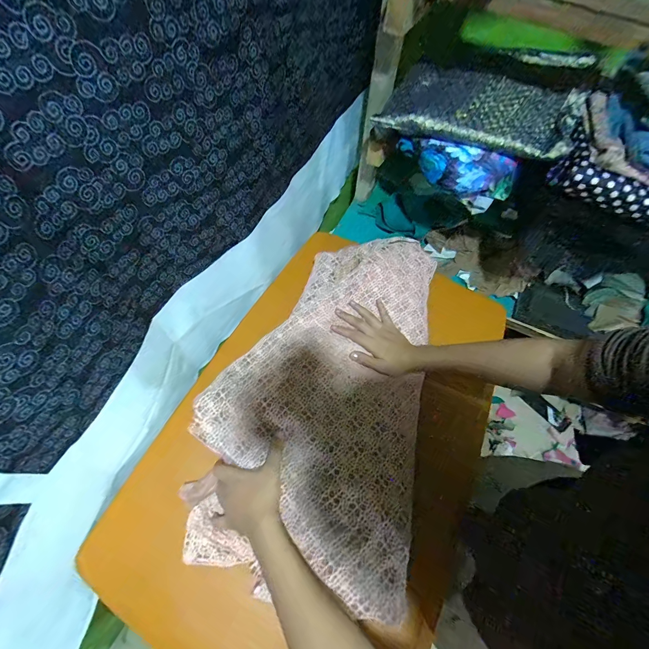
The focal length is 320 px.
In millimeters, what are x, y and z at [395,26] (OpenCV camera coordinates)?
(126, -532, 568)

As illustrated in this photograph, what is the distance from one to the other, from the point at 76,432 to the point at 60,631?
34.0 centimetres

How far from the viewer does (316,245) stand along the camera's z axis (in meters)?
0.819

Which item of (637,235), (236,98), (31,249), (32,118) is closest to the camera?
(32,118)

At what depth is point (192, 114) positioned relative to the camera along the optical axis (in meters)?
0.350

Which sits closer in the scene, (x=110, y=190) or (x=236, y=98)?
(x=110, y=190)

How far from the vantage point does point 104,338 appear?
37.3 cm

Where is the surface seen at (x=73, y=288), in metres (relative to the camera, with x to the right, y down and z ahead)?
(-0.250, -0.036, 0.316)

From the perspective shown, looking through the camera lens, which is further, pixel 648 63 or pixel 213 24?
pixel 648 63

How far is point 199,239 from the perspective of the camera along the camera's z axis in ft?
1.514

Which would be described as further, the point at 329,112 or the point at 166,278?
the point at 329,112

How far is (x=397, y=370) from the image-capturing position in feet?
1.656

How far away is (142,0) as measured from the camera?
0.857 ft

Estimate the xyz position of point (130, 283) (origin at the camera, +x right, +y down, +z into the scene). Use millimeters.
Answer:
(-242, -51, 397)

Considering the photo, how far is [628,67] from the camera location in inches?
19.81

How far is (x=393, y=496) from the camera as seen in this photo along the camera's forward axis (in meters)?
0.417

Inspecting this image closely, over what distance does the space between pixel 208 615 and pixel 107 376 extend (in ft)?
1.198

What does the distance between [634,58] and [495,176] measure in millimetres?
232

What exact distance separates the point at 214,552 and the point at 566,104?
908mm

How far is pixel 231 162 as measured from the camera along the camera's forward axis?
43.5 cm

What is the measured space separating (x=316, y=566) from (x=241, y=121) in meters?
0.559

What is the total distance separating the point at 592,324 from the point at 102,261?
37.76 inches

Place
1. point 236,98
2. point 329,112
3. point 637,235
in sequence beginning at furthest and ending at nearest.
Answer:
point 329,112 > point 637,235 > point 236,98
